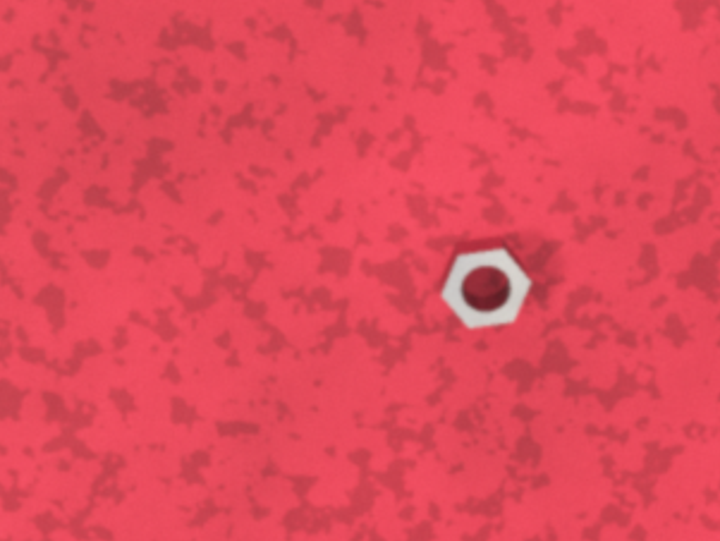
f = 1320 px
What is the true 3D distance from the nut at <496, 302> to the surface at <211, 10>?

~0.083 m.

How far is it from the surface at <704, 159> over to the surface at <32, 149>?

~0.138 m.

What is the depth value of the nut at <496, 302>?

~0.275 m.

